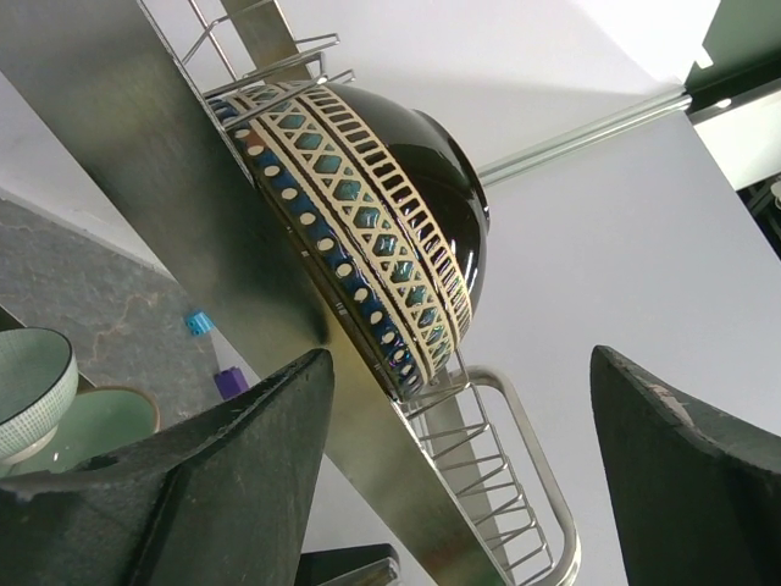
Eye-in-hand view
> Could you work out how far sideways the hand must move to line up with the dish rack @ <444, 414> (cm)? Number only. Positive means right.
-1.4
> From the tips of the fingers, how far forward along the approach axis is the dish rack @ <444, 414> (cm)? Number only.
11.6
